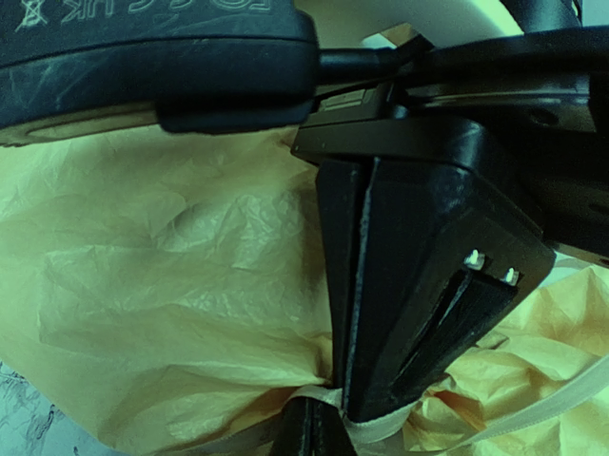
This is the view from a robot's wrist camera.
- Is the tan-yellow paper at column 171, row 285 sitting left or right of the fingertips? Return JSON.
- {"value": "left"}
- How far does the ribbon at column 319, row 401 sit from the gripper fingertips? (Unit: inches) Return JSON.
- {"value_in": 0.5}
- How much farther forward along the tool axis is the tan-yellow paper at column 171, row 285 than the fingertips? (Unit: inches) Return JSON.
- {"value_in": 0.5}
